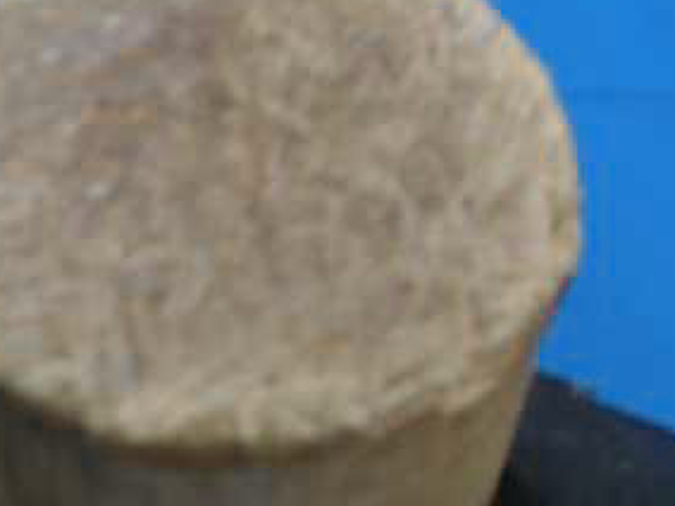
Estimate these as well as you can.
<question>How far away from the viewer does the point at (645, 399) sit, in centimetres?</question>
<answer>That's 34.7 cm.</answer>
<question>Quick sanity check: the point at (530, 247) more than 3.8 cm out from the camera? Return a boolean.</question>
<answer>true</answer>
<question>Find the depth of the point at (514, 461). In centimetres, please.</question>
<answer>I'd say 11.8 cm.</answer>
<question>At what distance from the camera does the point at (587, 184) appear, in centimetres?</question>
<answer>The depth is 38.2 cm.</answer>
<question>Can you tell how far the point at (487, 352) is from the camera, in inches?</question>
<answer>That's 2.9 in.</answer>
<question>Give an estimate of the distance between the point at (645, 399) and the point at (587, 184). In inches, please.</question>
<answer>Estimated: 2.4 in.</answer>
